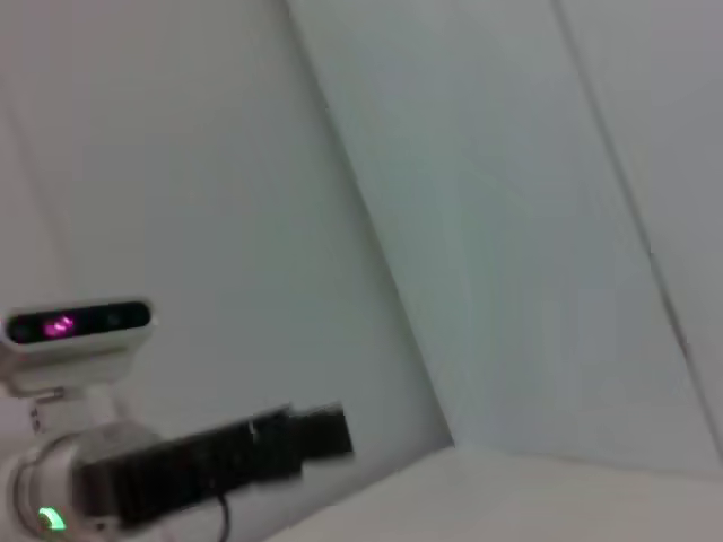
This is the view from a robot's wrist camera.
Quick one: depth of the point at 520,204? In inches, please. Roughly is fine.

It's roughly 26 inches from the lens.

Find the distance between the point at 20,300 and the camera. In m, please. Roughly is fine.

0.72 metres from the camera.

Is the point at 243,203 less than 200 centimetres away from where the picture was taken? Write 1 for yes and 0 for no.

1

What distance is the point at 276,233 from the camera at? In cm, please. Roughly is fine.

86 centimetres.

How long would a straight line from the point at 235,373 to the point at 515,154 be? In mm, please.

About 412 millimetres.

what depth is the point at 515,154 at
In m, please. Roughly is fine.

I'd say 0.64 metres.

